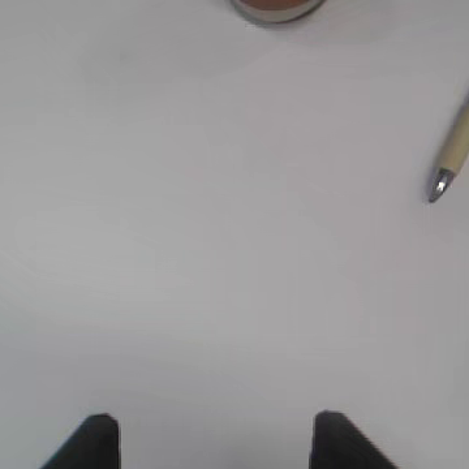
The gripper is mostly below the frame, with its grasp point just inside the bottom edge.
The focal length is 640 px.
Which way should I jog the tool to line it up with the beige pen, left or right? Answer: Right!
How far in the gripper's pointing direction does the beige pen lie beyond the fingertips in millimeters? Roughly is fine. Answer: About 214 mm along the axis.
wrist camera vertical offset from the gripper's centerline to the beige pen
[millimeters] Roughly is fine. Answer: A correction of 20 mm up.
